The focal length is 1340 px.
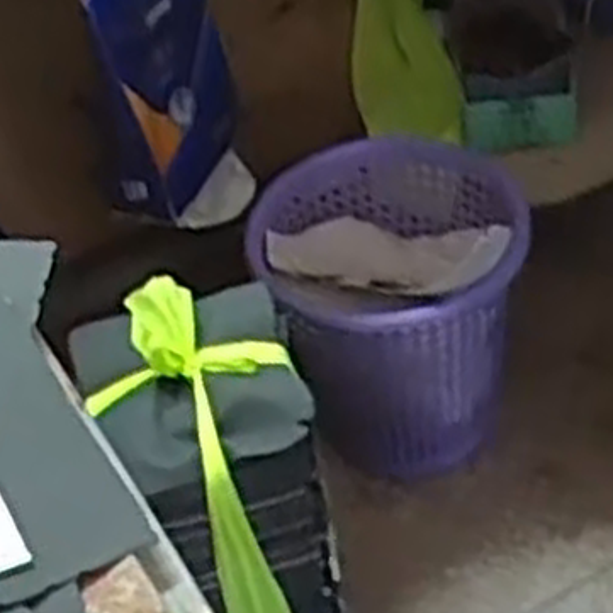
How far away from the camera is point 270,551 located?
1.069 metres

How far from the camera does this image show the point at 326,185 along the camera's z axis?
1528mm

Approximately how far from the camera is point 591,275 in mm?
1492

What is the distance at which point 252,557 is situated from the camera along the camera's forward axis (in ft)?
3.461

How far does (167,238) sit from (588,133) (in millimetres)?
511

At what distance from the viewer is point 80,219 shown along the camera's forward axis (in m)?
1.879

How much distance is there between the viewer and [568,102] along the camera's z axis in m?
1.575

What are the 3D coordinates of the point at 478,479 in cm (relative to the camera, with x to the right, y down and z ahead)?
(18.8, 19.0, 145.4)

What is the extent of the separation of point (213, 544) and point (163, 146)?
58.1 centimetres

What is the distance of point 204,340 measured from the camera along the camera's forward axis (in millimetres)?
1111

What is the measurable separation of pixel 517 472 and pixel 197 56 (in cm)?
60.0

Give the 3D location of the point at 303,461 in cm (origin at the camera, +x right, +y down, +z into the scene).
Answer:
(-0.2, 11.8, 102.2)

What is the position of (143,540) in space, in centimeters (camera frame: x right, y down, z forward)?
(-5.9, 8.5, 49.1)

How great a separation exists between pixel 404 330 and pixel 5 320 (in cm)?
75.6

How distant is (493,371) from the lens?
142.0 cm

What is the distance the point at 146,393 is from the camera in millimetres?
1072
